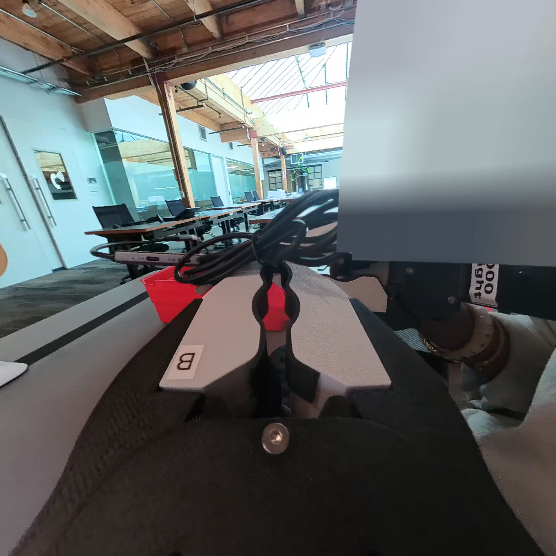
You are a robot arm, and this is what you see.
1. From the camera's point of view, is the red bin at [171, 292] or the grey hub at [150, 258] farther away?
red bin
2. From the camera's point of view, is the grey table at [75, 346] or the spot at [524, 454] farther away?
grey table at [75, 346]
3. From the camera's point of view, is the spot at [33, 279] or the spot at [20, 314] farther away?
spot at [33, 279]
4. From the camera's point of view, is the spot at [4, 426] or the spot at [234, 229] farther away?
spot at [234, 229]
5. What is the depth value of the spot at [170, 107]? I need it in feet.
13.5
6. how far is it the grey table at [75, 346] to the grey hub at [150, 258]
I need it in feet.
1.5
